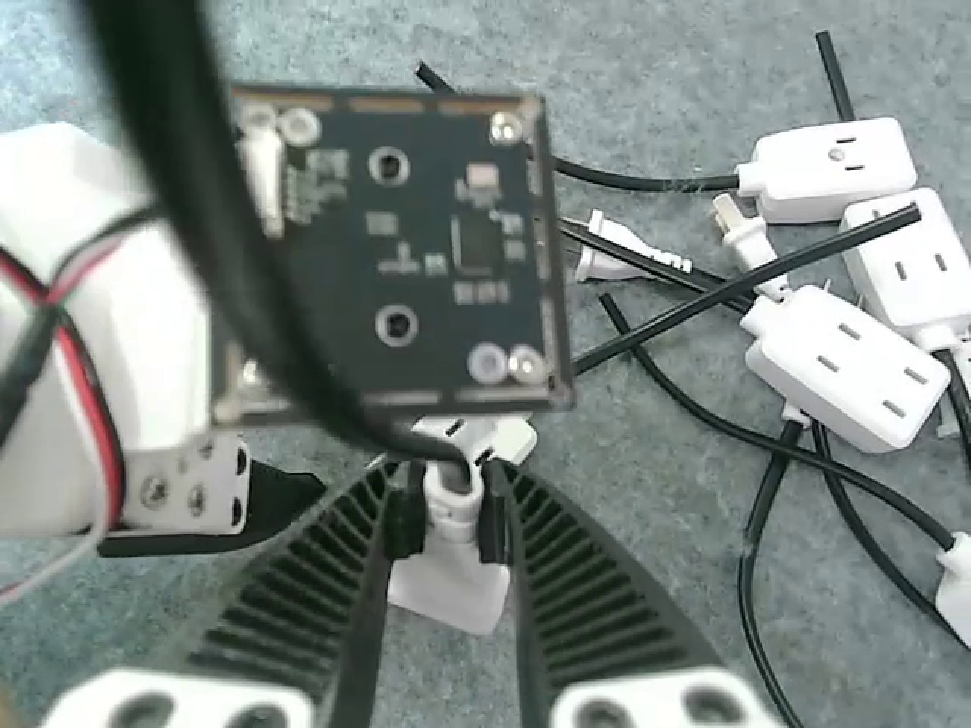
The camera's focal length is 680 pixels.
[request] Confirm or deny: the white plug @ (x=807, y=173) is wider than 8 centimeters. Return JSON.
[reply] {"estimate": false}
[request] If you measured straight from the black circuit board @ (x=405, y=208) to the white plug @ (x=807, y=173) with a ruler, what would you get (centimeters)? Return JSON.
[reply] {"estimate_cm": 20.7}
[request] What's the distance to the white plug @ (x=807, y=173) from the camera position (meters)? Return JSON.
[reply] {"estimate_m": 0.240}
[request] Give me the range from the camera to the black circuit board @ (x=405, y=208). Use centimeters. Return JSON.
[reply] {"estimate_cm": 7.7}
